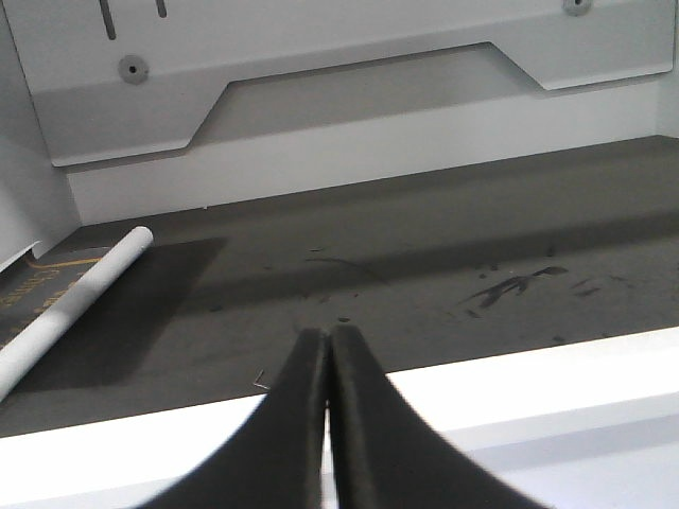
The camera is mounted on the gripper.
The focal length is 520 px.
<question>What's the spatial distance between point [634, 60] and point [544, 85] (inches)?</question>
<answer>7.0in</answer>
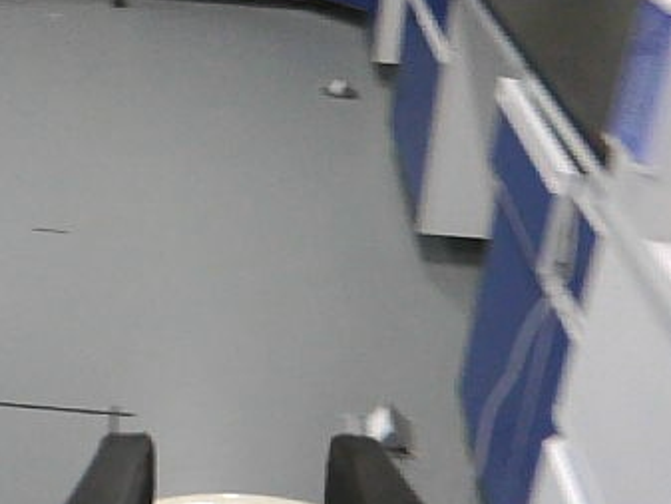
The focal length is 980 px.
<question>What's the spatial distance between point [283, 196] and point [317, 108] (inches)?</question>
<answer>30.6in</answer>
